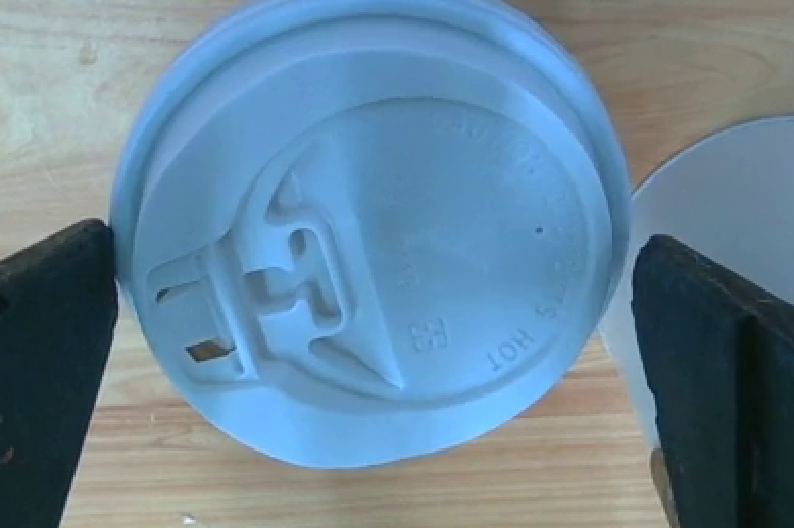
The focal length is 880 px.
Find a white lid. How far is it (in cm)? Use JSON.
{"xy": [370, 202], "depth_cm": 13.4}
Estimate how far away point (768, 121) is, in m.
0.246
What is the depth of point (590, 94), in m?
0.140
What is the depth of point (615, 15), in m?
0.234
